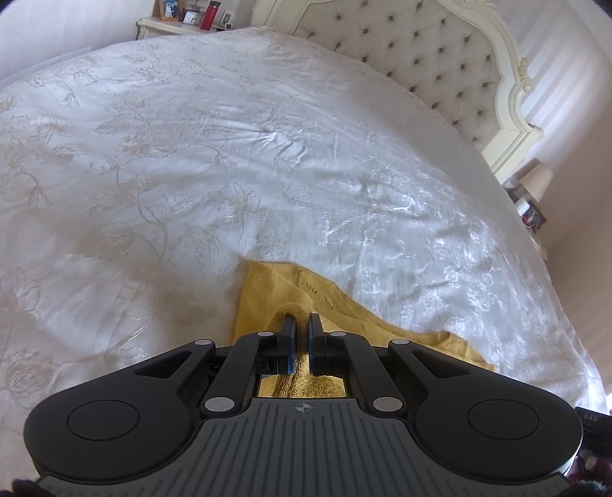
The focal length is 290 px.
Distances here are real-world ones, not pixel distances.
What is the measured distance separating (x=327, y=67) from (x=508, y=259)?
41.05 inches

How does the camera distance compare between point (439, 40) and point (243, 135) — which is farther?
point (439, 40)

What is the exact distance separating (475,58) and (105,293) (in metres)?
1.805

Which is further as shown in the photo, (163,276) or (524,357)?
(524,357)

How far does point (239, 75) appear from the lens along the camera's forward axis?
64.0 cm

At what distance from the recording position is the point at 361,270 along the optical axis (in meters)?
0.387

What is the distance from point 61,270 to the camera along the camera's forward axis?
194 millimetres

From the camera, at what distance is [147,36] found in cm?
103.2

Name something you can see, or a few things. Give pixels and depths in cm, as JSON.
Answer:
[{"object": "headboard", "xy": [439, 50], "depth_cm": 110.0}, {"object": "white bedspread", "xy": [267, 152], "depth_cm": 45.7}]

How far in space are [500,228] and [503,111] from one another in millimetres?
954

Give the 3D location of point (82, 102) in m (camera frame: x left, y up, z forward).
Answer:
(0.378, 0.263, 0.324)

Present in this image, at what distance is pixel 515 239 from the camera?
90.1 centimetres

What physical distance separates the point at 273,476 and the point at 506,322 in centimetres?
65.9

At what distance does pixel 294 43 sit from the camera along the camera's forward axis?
1062 millimetres

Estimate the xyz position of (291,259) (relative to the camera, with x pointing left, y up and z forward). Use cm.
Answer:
(1.3, -0.5, 33.9)

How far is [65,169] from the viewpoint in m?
0.251

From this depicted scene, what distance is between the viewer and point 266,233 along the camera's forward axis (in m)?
0.344

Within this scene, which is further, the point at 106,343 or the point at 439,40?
the point at 439,40
